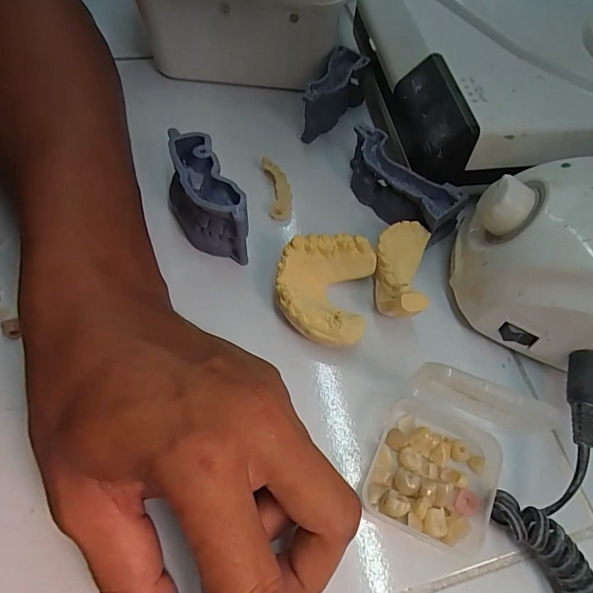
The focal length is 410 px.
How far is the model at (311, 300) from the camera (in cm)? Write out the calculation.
Edges: (324, 234), (324, 344)
Actual size ~ 6.1 cm
Apparent size = 344 - 234 = 110 px
Depth = focal length * actual size / apparent size = 410 * 6.1 / 110 = 22.7 cm
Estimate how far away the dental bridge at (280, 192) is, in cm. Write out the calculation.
Edges: (270, 158), (282, 223)
Actual size ~ 4.3 cm
Apparent size = sqrt((282 - 270)**2 + (223 - 158)**2) = 66 px
Depth = focal length * actual size / apparent size = 410 * 4.3 / 66 = 26.7 cm
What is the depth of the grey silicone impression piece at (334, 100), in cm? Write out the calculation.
Edges: (360, 55), (302, 141)
Actual size ~ 7.6 cm
Apparent size = sqrt((360 - 302)**2 + (141 - 55)**2) = 104 px
Depth = focal length * actual size / apparent size = 410 * 7.6 / 104 = 30.0 cm
